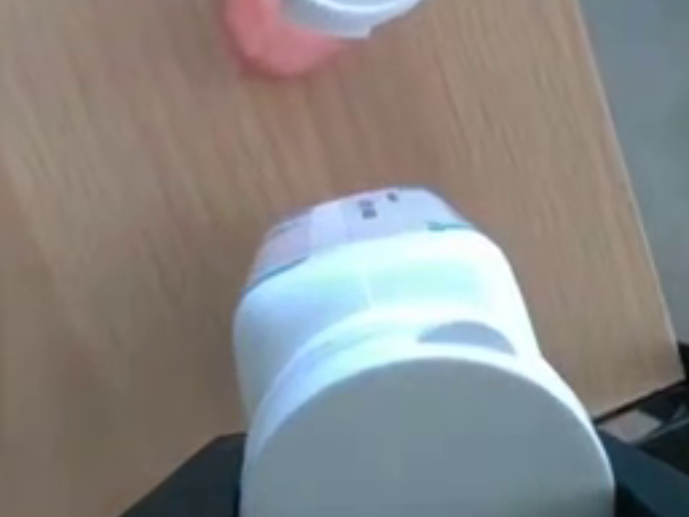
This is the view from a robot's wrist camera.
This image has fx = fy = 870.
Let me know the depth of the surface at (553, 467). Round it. It's roughly 8 cm from the lens.
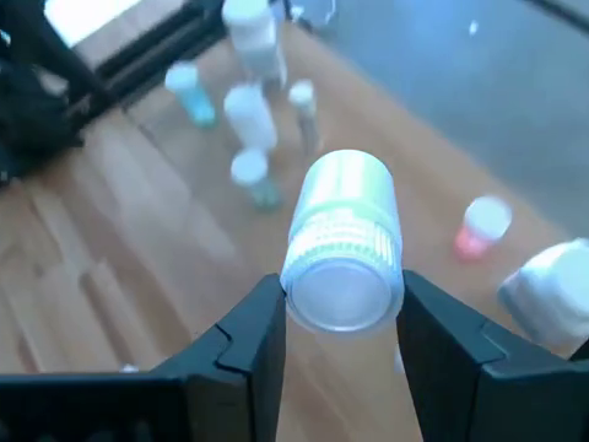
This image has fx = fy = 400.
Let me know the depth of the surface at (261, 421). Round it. It's roughly 7 cm from the lens.
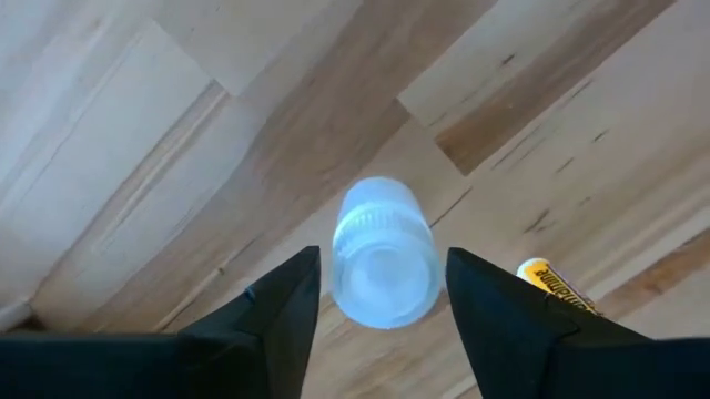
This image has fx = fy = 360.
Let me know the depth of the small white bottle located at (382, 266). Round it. It's roughly 10 cm from the lens.
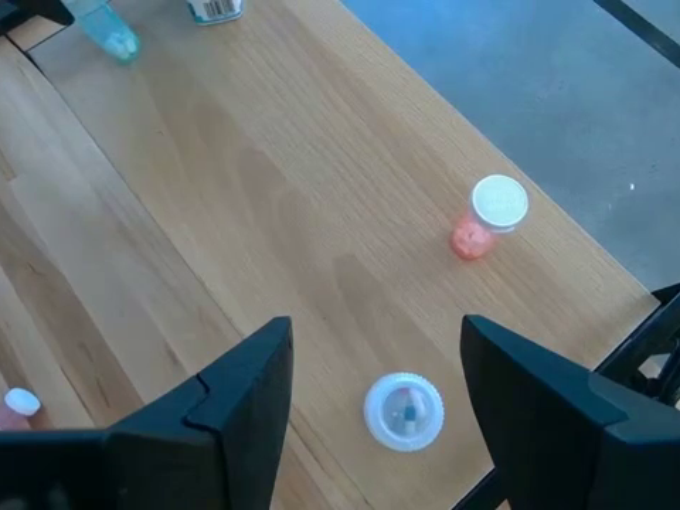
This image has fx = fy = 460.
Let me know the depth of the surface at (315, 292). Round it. It's roughly 27 cm from the lens.
